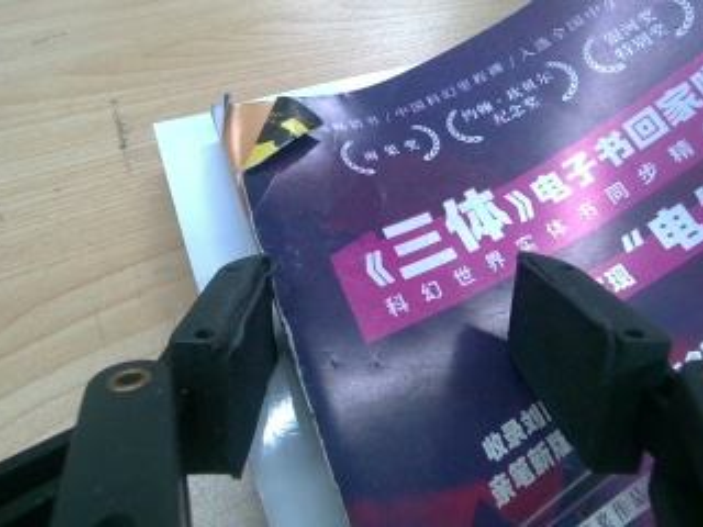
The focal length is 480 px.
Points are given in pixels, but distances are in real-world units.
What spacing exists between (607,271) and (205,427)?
0.284 feet

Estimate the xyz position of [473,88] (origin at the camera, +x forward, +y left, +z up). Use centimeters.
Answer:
(14.7, -3.7, 5.4)

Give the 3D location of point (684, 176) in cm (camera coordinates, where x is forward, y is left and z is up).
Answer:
(11.5, -8.0, 2.1)

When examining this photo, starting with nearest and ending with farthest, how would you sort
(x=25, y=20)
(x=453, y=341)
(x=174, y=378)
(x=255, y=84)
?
(x=174, y=378), (x=453, y=341), (x=255, y=84), (x=25, y=20)

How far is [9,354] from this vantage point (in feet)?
0.42

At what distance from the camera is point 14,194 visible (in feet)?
0.52

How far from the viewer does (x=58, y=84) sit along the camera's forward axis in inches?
7.46

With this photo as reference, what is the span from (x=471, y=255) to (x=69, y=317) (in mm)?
112

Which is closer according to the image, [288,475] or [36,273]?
[288,475]

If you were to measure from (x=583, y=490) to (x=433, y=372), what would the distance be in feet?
0.10

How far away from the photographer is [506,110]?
0.14 meters

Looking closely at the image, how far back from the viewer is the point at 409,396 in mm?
91

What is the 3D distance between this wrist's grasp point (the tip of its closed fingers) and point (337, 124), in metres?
0.05

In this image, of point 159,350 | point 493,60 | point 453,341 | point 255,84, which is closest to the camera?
point 453,341

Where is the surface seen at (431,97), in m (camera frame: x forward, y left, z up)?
(0.143, -0.024, 0.050)

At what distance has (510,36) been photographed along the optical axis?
0.517 ft

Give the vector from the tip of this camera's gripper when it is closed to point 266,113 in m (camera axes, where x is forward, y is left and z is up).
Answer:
(0.014, 0.030, 0.048)

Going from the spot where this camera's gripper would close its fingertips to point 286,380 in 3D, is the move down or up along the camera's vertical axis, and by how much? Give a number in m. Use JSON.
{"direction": "down", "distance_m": 0.017}

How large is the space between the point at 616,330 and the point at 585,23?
11.9 cm

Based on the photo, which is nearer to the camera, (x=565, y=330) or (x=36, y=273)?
(x=565, y=330)

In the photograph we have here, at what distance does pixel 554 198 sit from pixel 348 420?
7.3cm

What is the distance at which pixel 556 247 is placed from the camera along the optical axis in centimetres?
10.7

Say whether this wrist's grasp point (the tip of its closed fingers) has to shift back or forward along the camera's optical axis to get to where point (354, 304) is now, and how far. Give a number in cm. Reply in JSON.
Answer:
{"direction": "back", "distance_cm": 1.7}

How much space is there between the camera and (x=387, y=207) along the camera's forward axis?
0.11 metres

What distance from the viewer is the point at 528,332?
0.09 metres

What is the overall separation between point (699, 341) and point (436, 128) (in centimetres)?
8.0
